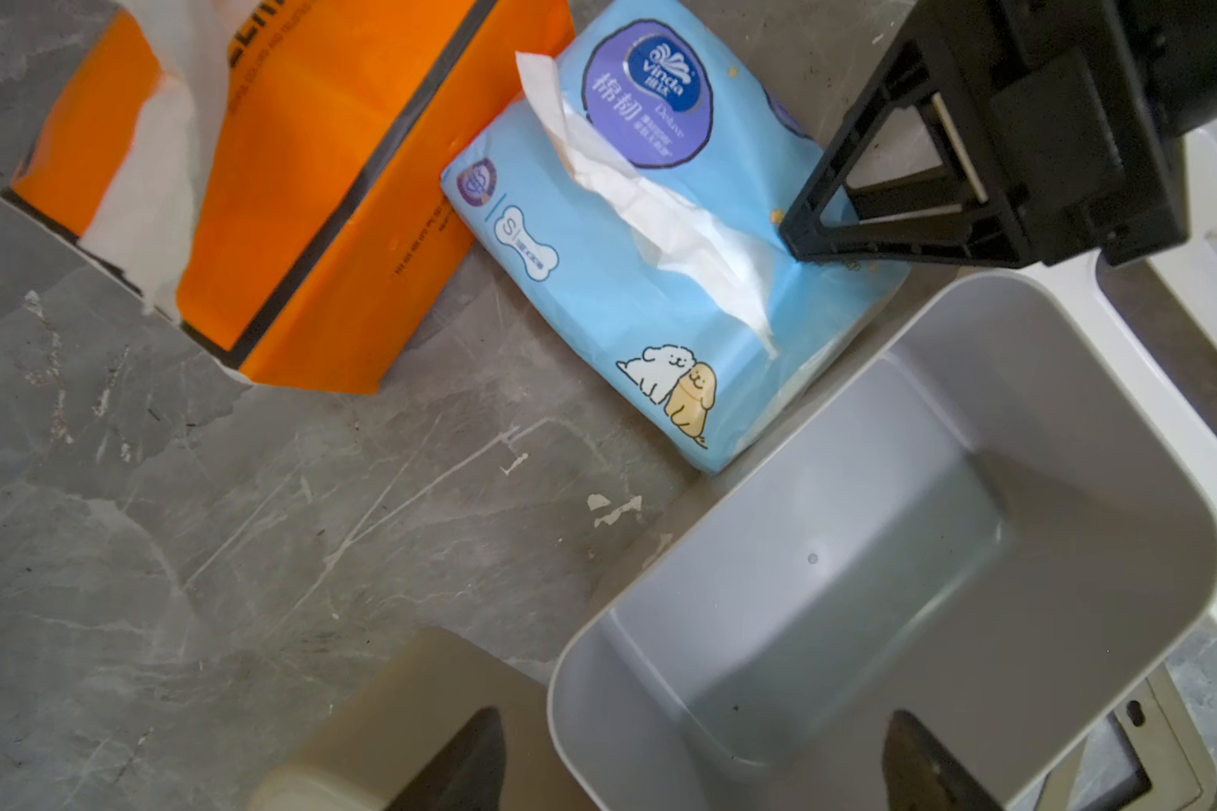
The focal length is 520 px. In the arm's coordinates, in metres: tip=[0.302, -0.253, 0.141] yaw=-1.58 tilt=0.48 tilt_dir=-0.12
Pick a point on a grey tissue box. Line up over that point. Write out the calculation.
Grey tissue box: at (903, 560)
Spot straight below the gripper: (667, 570)
Error right in the picture ≈ 0.108 m
Error up in the picture ≈ 0.004 m
Picture right, in the arm's axes = (cos(yaw), sin(yaw)) = (cos(-1.58), sin(-1.58)) = (-0.009, -1.000)
Picture up, in the arm's axes = (-sin(yaw), cos(yaw)) = (1.000, -0.009)
Move = error right * picture right + error up * picture up = 0.108 * (-0.009, -1.000) + 0.004 * (1.000, -0.009) = (0.003, -0.108) m
New position = tip + move = (0.302, -0.253) + (0.003, -0.108) = (0.305, -0.361) m
Distance to move = sqrt(0.003^2 + (-0.108)^2) = 0.108 m
Already lined up (within 0.02 m)? 0.108 >= 0.02, so no
